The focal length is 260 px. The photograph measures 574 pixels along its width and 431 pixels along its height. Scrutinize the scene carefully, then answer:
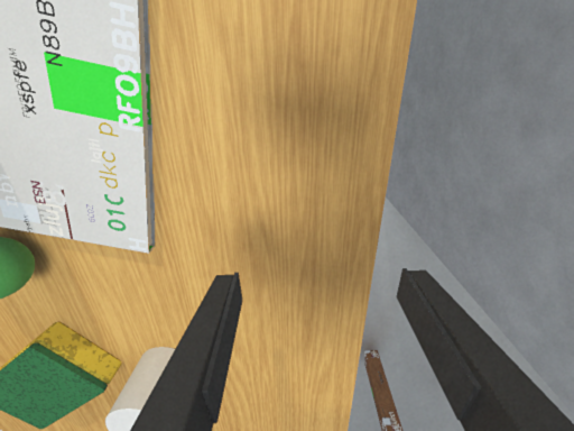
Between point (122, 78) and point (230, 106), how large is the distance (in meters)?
0.05

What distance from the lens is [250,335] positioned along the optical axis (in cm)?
20.6

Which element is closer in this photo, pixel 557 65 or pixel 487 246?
pixel 557 65

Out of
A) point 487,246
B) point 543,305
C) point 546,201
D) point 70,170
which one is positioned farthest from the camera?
point 487,246

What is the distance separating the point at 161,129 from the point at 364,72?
10.9cm

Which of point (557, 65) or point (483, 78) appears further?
point (483, 78)

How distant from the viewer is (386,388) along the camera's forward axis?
4.364 feet

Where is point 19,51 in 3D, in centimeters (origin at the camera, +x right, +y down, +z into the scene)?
(-12.2, -7.5, 11.7)

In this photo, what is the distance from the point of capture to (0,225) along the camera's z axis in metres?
0.16

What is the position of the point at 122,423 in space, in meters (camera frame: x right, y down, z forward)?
(-0.114, 0.144, 0.179)

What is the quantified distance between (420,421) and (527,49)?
7.713 feet

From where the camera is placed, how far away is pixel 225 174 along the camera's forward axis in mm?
149

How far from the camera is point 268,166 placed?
146 millimetres

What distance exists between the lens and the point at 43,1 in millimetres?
109

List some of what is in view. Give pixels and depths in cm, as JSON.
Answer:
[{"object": "cylinder", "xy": [138, 388], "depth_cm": 18.4}, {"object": "sponge", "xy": [54, 376], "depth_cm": 19.5}]

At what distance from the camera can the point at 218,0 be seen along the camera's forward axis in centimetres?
11.4

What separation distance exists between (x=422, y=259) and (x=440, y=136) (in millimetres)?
835

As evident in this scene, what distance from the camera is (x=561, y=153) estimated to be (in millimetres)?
312
